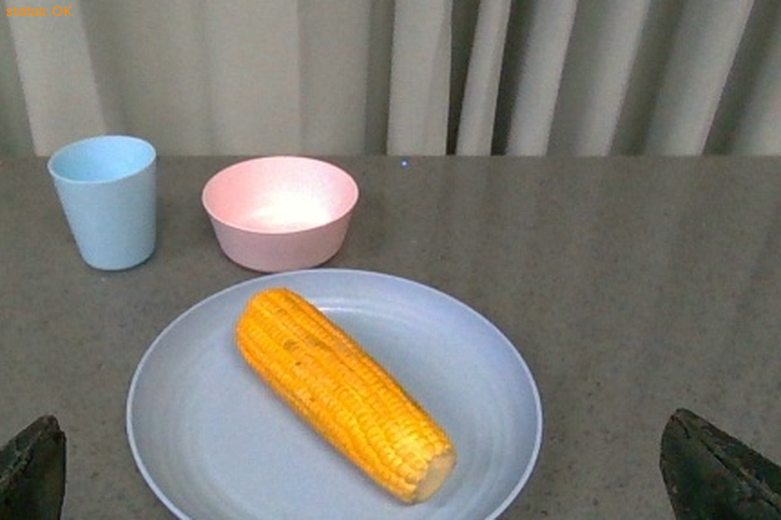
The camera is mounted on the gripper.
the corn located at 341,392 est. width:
4.7 centimeters.
